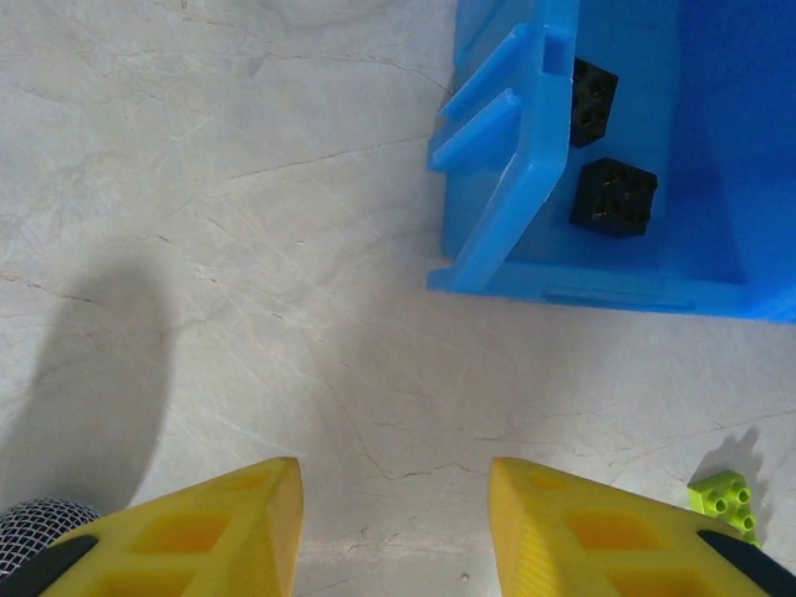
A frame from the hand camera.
Input: to line up with the lime green lego at pixel (719, 496), should the gripper go left or right?
Output: right
Input: Should the blue bin at pixel (703, 112) go left or right if it is to be horizontally centred in this photo?
Output: left
Input: From the blue bin at pixel (703, 112), which vertical direction in the image leads to the lime green lego at pixel (719, 496)? Say up or down.
Output: down
Input: Does 21 cm of forward motion undershoot the lime green lego at pixel (719, 496), in terms of where the gripper's fingertips end up?
Output: no
